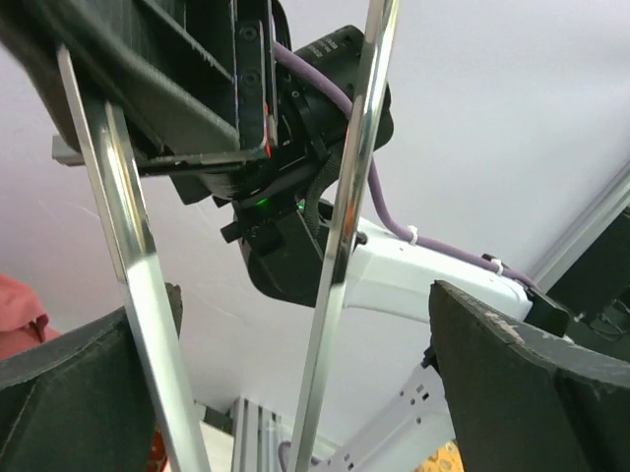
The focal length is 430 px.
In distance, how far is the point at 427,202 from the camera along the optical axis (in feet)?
2.236

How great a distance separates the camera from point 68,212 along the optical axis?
2.039ft

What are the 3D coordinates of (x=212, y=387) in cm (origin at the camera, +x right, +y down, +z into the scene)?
(-18.2, 26.9, 74.9)

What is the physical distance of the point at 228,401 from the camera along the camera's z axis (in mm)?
763

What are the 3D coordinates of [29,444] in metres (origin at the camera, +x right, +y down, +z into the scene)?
(-0.045, 0.033, 0.066)

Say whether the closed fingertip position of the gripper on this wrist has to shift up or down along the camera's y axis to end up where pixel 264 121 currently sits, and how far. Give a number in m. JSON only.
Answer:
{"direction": "up", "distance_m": 0.057}

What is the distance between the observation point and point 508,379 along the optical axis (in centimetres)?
9.1

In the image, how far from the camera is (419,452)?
0.406 m

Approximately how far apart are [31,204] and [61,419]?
65.6 centimetres

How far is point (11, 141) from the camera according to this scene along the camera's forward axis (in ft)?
1.908

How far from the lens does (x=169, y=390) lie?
10.1 centimetres

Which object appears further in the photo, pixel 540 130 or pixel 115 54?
pixel 540 130

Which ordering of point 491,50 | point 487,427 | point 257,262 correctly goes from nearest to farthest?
point 487,427
point 257,262
point 491,50

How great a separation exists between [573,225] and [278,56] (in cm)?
69.1

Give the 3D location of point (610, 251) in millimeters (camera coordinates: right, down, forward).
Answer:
(568, 29, 816)

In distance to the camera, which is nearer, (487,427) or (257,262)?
(487,427)

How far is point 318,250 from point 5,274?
0.617m

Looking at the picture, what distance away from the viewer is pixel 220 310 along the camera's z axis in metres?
0.702

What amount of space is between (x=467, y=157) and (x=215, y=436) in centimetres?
57.9

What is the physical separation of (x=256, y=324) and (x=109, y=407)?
63.8cm

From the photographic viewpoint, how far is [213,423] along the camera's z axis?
0.699m

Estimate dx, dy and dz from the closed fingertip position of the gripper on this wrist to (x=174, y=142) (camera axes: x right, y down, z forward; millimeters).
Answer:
(-39, -47, -22)

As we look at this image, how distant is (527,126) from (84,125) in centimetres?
69.7

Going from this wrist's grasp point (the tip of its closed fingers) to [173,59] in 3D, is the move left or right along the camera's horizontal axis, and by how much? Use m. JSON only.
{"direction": "left", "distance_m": 0.037}

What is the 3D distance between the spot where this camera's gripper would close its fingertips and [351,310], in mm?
598

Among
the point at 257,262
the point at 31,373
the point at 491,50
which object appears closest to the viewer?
the point at 31,373

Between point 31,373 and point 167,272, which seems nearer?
point 31,373
